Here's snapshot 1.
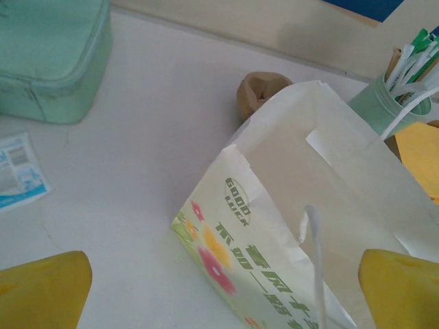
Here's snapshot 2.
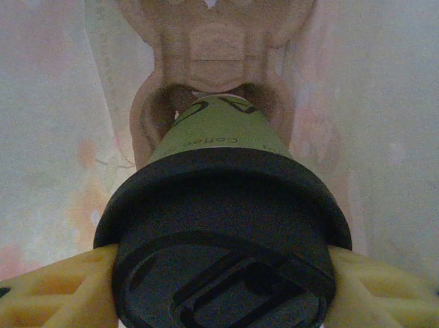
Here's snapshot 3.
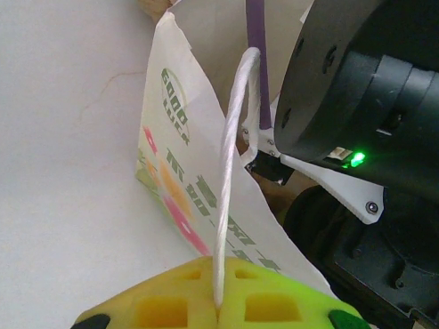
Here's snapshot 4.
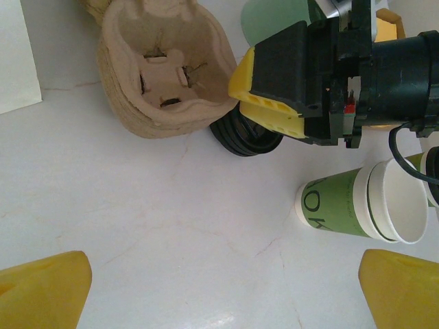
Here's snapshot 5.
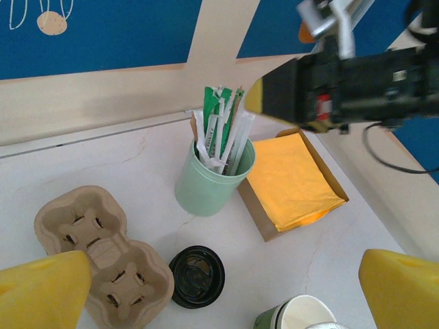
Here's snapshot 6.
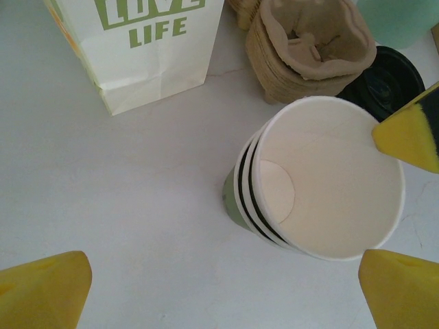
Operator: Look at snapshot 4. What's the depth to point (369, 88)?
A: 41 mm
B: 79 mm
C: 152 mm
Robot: C
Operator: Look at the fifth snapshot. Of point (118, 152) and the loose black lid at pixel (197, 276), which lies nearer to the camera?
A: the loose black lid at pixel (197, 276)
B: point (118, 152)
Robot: A
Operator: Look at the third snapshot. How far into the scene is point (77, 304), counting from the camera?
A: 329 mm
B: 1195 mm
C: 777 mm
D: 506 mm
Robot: A
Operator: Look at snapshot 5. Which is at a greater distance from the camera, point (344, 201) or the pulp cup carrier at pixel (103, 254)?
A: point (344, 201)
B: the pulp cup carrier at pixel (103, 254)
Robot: A
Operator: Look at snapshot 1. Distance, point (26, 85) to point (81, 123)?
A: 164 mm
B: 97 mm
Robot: B
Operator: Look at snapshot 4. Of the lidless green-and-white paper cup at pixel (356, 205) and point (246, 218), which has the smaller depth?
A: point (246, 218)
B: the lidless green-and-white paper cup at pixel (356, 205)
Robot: B
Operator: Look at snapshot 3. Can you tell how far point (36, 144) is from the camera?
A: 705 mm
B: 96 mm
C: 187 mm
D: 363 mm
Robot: D
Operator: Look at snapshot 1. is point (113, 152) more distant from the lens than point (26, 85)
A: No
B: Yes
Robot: B
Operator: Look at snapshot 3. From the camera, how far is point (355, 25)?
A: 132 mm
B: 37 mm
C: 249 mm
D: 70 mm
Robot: D
